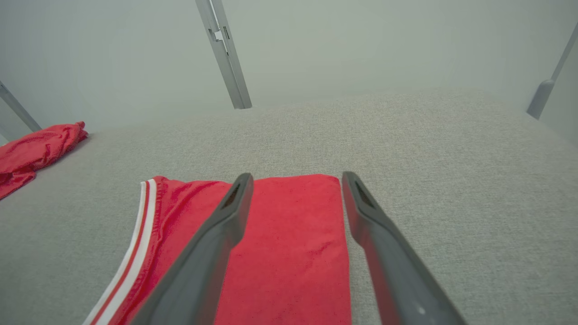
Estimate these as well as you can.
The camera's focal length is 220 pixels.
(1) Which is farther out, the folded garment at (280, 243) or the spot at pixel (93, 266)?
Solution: The spot at pixel (93, 266).
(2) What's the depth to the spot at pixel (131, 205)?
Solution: About 29.9cm.
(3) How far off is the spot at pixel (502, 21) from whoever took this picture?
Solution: About 56.6cm.
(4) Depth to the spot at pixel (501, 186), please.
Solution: About 23.2cm.
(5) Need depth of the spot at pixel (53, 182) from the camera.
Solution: About 38.9cm.
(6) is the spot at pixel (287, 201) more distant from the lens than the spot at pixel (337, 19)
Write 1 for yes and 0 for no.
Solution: 0
